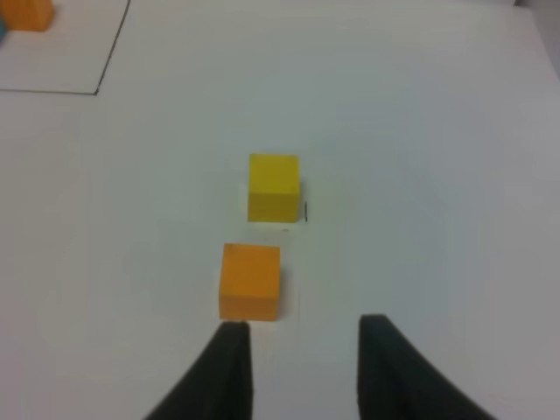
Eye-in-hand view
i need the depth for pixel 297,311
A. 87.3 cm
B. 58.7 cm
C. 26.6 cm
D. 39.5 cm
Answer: D.
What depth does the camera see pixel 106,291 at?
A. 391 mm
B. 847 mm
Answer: A.
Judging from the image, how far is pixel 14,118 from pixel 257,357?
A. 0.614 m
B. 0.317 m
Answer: B.
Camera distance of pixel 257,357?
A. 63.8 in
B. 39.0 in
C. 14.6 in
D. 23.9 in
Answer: C.
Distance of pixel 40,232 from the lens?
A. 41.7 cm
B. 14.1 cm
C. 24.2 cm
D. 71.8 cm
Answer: A.
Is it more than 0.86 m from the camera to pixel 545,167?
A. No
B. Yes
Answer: A.
